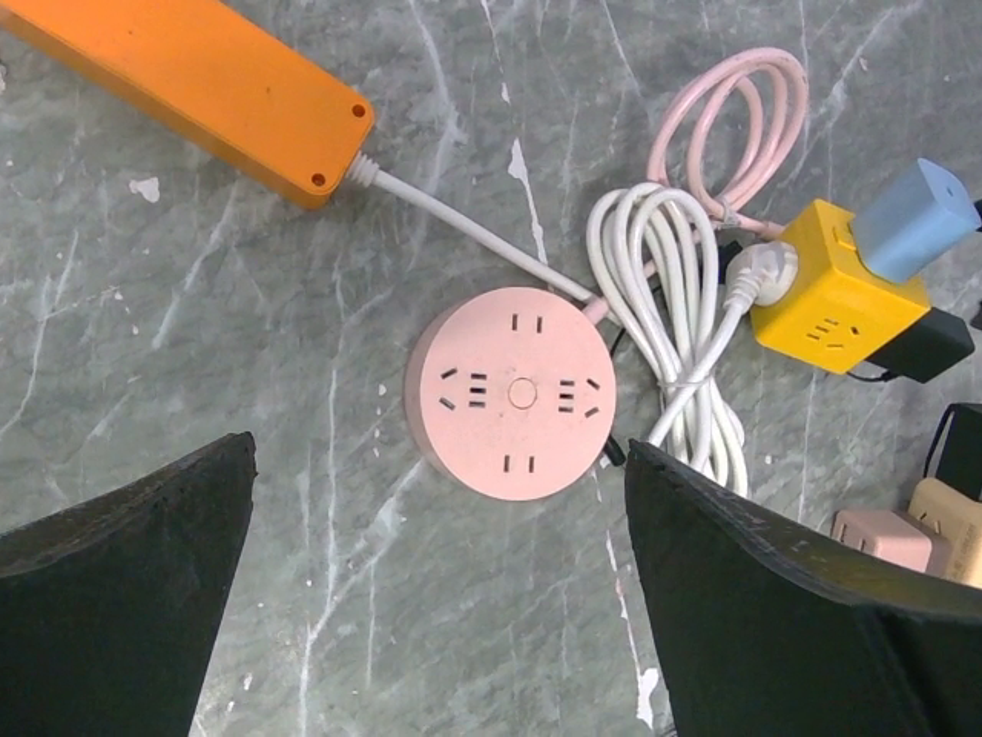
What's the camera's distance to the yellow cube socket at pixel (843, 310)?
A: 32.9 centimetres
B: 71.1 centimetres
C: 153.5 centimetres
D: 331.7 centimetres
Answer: A
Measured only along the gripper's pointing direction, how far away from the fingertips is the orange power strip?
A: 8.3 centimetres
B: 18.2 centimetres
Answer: B
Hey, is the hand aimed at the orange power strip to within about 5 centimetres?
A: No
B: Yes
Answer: A
